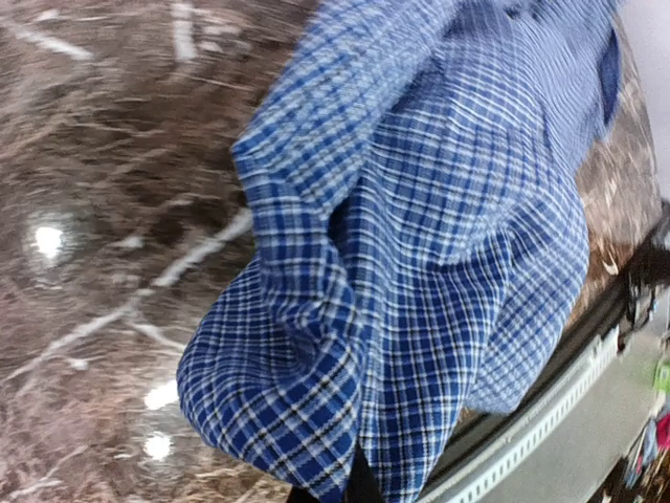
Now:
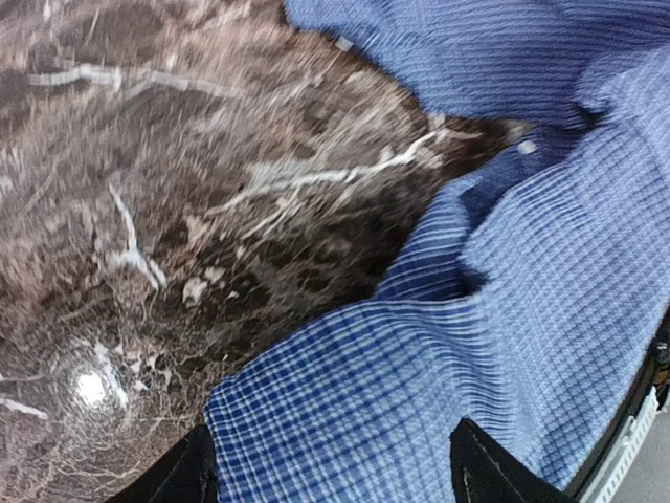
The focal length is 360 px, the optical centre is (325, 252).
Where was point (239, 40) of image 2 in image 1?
out of view
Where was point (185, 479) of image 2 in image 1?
on the gripper
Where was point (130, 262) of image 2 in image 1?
out of view
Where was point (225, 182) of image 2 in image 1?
out of view
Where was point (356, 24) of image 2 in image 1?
out of view
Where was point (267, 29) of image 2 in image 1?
out of view
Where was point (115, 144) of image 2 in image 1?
out of view
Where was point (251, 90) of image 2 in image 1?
out of view
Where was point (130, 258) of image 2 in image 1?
out of view
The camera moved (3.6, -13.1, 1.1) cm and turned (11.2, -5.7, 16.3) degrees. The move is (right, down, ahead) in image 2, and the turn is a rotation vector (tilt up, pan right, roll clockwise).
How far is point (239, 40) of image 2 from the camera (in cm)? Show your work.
Same point in image 1: out of view, so can't triangulate
Estimated depth ≈ 23.1 cm
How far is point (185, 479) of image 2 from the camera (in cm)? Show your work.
Same point in image 1: it moves with the camera, so can't triangulate
Estimated depth ≈ 7.8 cm
